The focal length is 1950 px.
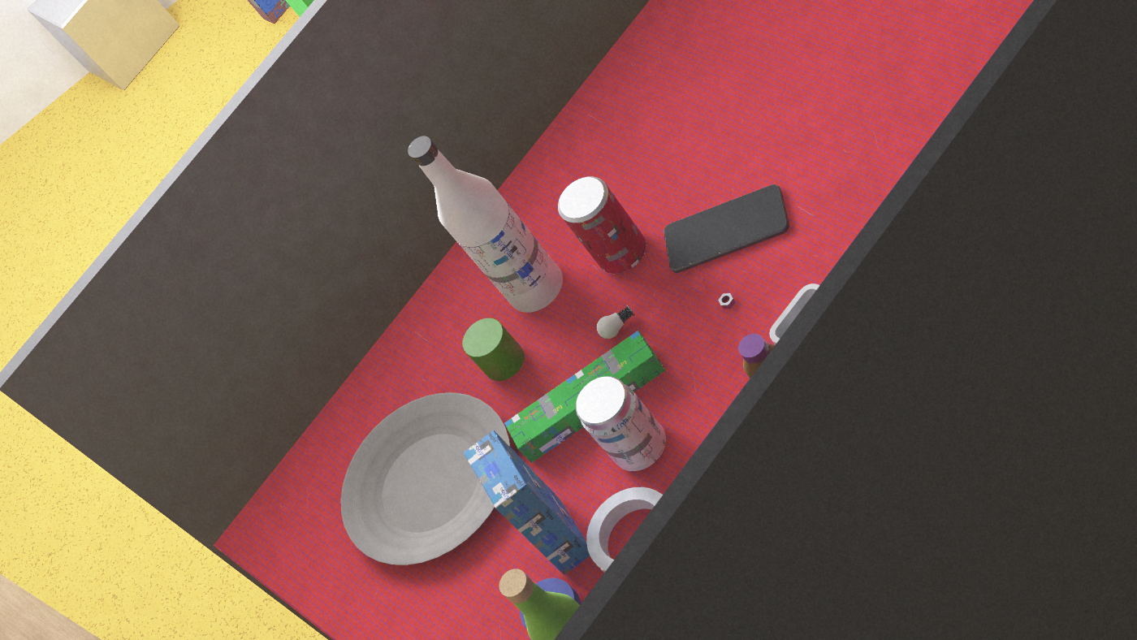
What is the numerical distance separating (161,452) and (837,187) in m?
0.96

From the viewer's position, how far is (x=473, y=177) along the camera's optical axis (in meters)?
2.28

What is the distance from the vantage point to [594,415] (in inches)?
84.67

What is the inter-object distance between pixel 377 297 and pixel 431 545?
1.851 feet

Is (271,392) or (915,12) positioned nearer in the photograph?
(915,12)

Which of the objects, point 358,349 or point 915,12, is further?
point 358,349

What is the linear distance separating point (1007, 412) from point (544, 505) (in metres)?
0.50

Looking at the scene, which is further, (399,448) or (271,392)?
(271,392)

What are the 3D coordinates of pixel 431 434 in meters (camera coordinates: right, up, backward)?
(-0.167, -0.139, -2.384)

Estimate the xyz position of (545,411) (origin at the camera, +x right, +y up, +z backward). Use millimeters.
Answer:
(-27, -107, -2284)

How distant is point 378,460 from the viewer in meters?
2.39

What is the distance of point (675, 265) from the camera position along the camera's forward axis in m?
2.35

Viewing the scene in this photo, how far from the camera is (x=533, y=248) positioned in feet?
7.76

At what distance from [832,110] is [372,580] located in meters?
0.80

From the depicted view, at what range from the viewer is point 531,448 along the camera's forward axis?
228.1 cm

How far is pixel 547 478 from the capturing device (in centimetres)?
227.6

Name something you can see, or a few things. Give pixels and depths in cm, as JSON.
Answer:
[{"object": "nut", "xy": [725, 298], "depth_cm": 229.8}, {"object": "bulb", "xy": [613, 323], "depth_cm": 232.8}]

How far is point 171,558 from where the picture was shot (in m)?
3.50
